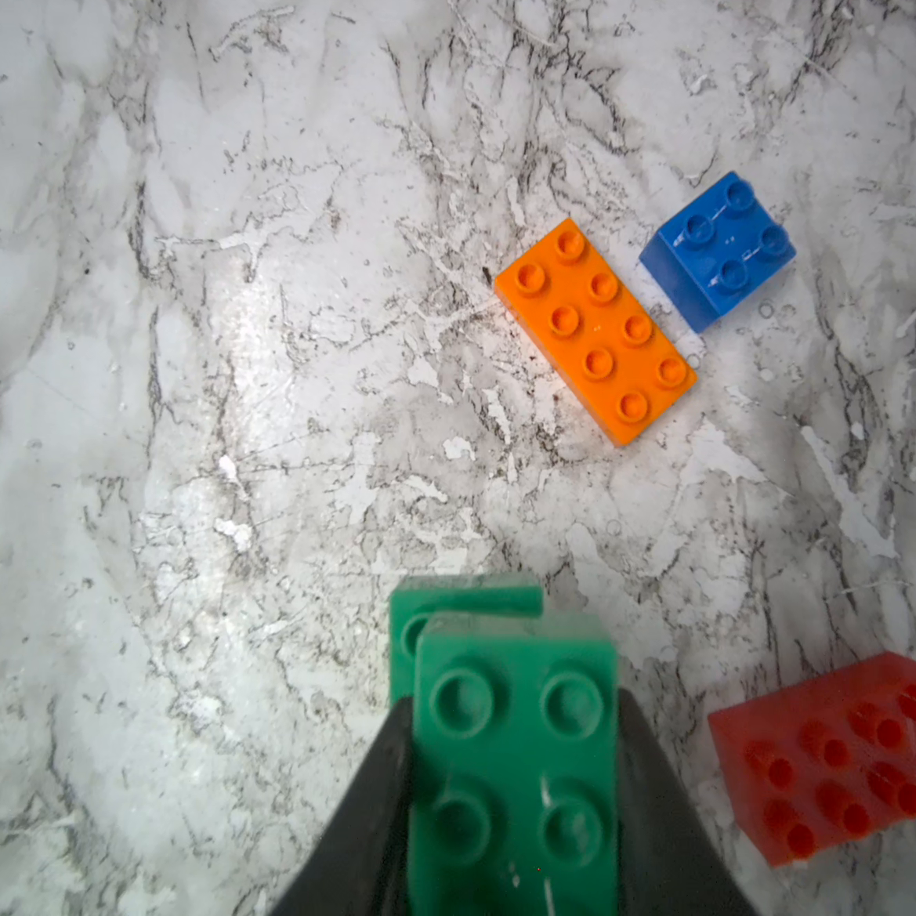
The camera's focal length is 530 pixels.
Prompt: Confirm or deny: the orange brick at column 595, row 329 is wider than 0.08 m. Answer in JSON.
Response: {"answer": false}

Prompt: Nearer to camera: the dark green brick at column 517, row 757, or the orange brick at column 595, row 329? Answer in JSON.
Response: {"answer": "dark green brick"}

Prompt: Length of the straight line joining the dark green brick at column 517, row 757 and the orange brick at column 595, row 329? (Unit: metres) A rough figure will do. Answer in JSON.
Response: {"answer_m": 0.12}

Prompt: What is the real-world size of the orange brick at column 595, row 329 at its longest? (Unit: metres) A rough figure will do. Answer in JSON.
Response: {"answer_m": 0.06}

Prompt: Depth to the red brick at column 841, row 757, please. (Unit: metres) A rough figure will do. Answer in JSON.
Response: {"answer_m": 0.14}

